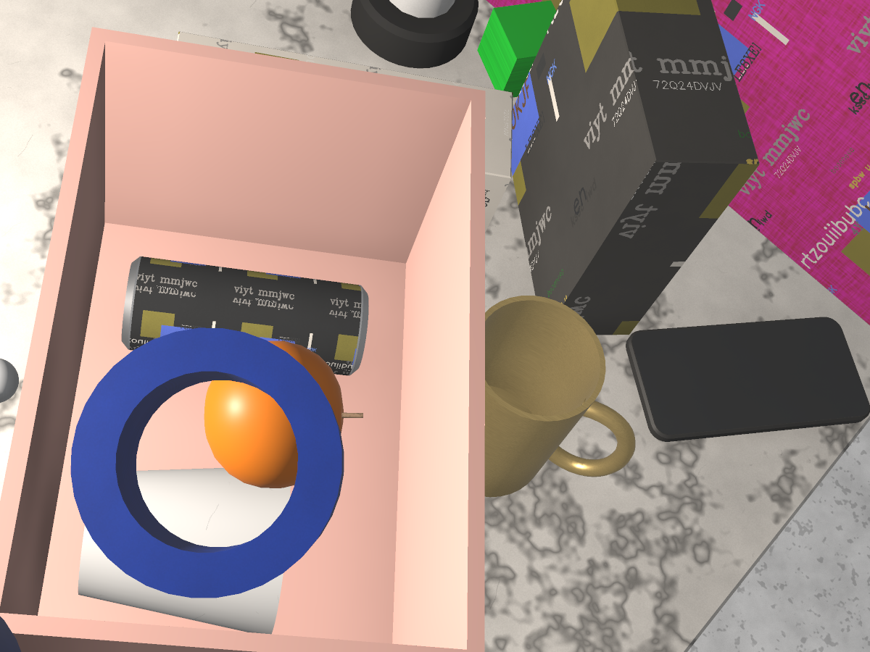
Not the pixel distance, the real one: how far is the box @ (625,152) from the mug @ (542,380)? In cm, please. Just the number.
=> 14.6
Tell me how far into the scene the box @ (625,152) sits, measured from the camera. In cm, please. Just the number.
=> 67.9
i need the depth for pixel (623,122)
In cm, please. Just the number.
=> 68.1
Tell me the distance between the camera and the can @ (246,308). In cm, please. Just the number.
=> 70.9
From the camera, how far is the mug @ (542,380)? In cm, please. Just the number.
=> 74.8
Check whether the distance from the camera to pixel (283,82) exceeds 100 centimetres. Write 1 for yes and 0 for no.
=> 0
